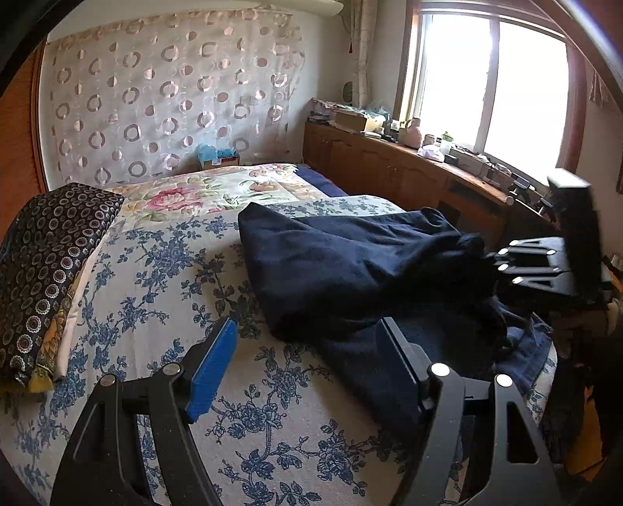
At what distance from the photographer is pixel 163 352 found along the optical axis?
0.154m

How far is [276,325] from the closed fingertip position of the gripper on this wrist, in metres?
0.057

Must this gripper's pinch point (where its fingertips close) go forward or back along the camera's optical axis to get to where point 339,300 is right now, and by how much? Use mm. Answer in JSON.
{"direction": "forward", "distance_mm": 59}

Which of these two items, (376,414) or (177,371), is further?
(376,414)

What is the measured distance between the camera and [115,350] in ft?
0.466

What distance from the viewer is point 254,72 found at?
55.46 inches

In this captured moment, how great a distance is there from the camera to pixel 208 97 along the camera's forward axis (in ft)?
4.545

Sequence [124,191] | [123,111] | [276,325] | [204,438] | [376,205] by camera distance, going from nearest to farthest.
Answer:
[204,438]
[276,325]
[376,205]
[124,191]
[123,111]

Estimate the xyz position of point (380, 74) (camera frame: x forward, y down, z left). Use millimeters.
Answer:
(1471, -1556, -627)

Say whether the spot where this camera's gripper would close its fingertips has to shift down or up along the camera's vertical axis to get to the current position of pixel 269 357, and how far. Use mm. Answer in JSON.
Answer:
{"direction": "down", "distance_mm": 36}

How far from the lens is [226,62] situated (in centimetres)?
125.9

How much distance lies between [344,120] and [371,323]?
1.780 m

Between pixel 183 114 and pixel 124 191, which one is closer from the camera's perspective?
pixel 124 191

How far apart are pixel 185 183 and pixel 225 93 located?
3.201 feet

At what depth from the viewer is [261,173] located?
1.234 metres

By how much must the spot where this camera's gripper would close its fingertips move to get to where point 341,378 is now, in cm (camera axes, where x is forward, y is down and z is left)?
(2.9, 5.0, -2.7)

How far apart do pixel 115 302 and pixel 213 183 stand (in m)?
1.010

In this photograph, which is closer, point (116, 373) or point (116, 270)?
point (116, 373)

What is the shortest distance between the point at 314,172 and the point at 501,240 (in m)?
1.061

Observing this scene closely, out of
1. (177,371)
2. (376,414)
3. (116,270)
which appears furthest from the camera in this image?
(116,270)

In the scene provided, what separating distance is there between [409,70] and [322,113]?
0.840 meters

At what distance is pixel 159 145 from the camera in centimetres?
140.2

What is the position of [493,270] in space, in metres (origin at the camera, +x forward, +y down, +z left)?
(0.174, 0.008, -0.177)

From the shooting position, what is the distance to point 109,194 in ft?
0.822

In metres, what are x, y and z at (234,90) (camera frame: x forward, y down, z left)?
(1.443, -1.319, 0.538)

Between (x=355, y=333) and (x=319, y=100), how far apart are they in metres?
2.145

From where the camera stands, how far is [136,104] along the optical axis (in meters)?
1.105
